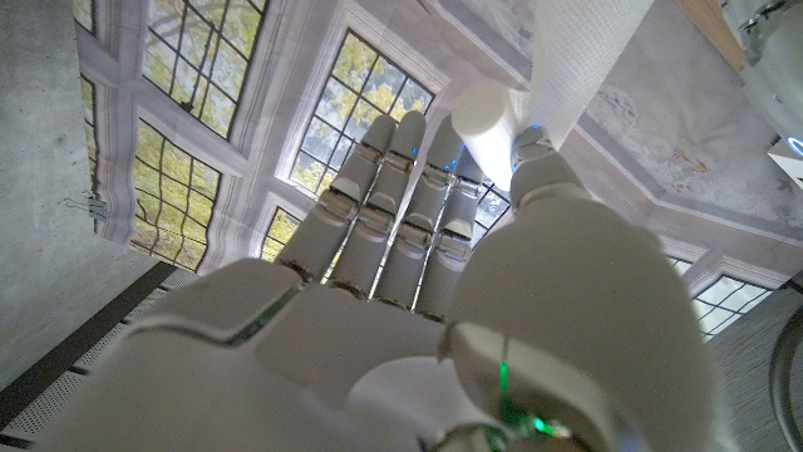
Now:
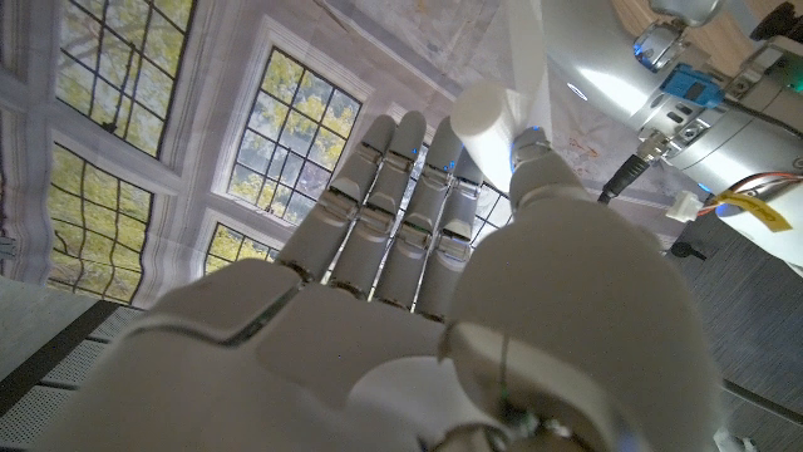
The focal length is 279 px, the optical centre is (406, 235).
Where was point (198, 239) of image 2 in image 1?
[259, 220]
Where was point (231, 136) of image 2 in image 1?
[298, 122]
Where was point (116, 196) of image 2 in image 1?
[188, 173]
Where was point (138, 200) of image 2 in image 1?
[208, 178]
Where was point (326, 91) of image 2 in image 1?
[398, 80]
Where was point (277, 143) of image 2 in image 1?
[342, 133]
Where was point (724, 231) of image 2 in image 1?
out of view
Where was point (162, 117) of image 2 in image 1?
[235, 99]
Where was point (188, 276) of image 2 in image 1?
[247, 253]
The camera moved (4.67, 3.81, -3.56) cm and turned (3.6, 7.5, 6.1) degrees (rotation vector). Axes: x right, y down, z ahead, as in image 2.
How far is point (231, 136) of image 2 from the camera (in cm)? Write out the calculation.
Same point in image 1: (298, 122)
Lens distortion: small, but non-square pixels can throw off triangulation
Estimated depth ~ 50.5 cm
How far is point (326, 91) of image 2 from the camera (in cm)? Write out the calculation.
Same point in image 1: (398, 80)
Lens distortion: small, but non-square pixels can throw off triangulation
Estimated depth ~ 50.0 cm
